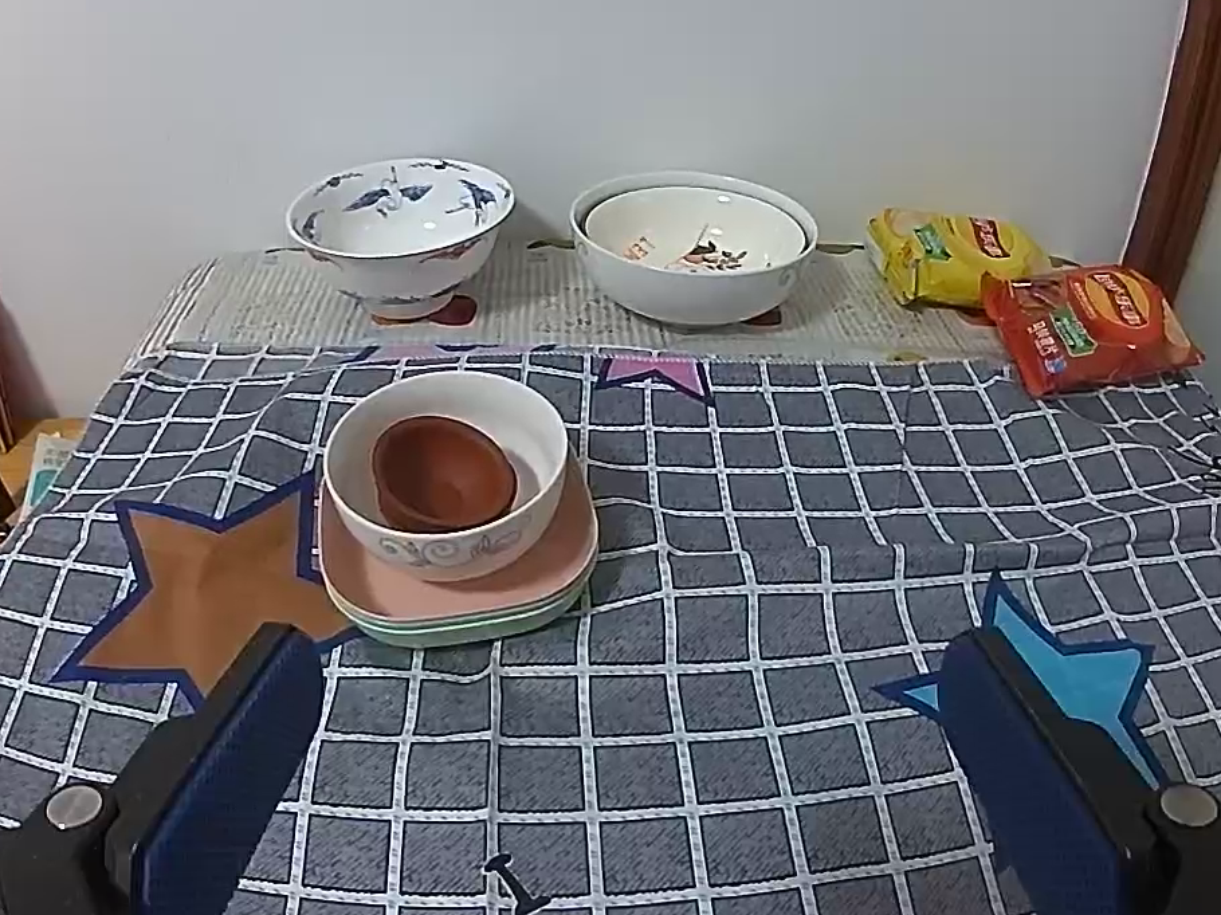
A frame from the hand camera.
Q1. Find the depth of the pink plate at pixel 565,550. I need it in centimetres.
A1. It's roughly 40.8 centimetres from the lens.

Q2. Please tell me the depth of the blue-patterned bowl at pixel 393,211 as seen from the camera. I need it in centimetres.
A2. Estimated at 69.0 centimetres.

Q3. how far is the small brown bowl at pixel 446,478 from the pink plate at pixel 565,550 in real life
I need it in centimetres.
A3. My estimate is 7.5 centimetres.

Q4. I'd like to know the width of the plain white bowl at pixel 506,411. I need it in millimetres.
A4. Around 120 millimetres across.

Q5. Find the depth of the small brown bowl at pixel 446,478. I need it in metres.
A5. Maybe 0.425 metres.

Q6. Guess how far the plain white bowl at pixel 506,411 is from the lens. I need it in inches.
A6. Approximately 17.3 inches.

